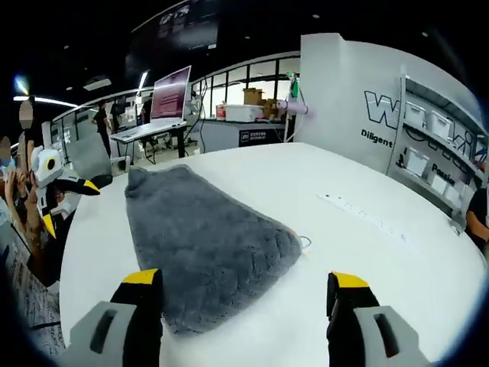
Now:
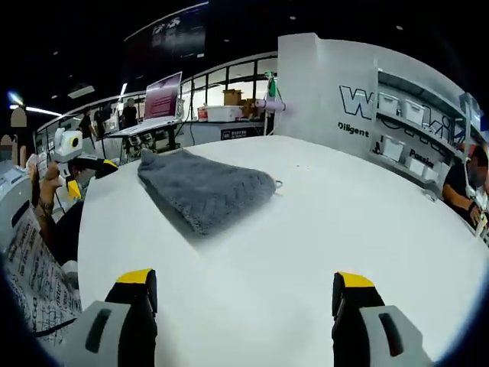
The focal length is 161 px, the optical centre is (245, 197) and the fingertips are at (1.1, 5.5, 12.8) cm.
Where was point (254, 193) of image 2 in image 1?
[267, 275]
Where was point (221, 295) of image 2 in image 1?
out of view
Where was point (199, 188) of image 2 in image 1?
[185, 256]
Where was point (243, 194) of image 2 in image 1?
[250, 280]
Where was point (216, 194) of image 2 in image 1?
[207, 278]
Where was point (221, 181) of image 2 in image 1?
[222, 241]
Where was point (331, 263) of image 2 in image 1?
out of view
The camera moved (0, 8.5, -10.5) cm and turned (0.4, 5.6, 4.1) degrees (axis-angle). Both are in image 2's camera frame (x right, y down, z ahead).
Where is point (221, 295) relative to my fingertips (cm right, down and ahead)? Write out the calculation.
Same point in image 1: out of view, so can't triangulate
Estimated depth ≈ 14.5 cm
Right of the camera ≈ -2.4 cm
Down from the camera ≈ 10.3 cm
From the fingertips = (right, down, depth) - fingertips = (-2.4, 10.3, 14.5) - (1.1, 5.5, 12.8) = (-3.5, 4.8, 1.7) cm
Would the fingertips close on that exact spot? no
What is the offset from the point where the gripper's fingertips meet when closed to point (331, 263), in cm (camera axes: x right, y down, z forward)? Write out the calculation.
Same point in image 1: out of view, so can't triangulate
Estimated depth ≈ 18.0 cm
Right of the camera ≈ 11.6 cm
Down from the camera ≈ 8.8 cm
From the fingertips = (right, down, depth) - fingertips = (11.6, 8.8, 18.0) - (1.1, 5.5, 12.8) = (10.5, 3.3, 5.2) cm
Would the fingertips close on that exact spot? no
